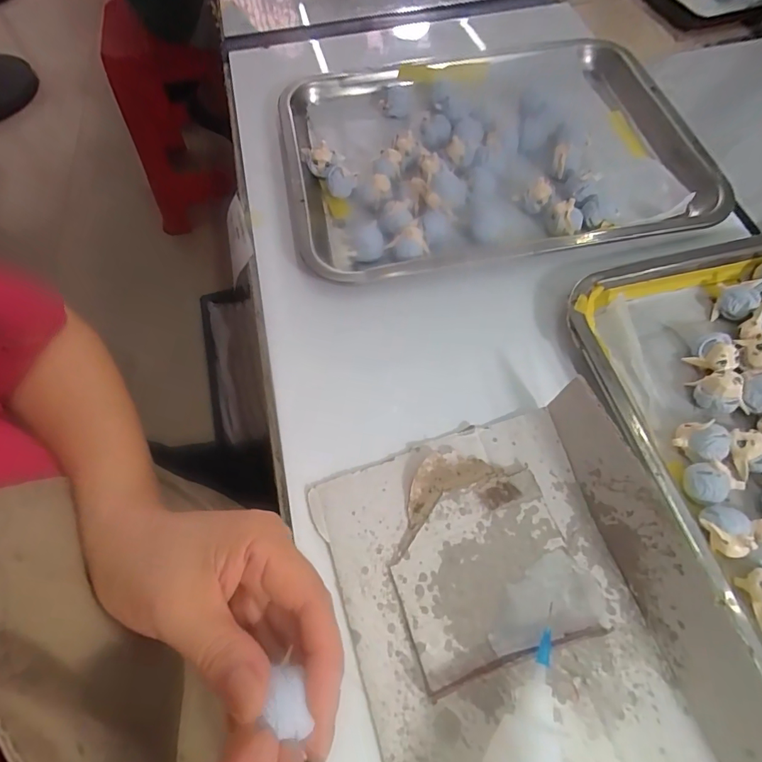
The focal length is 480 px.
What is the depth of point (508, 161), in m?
0.407
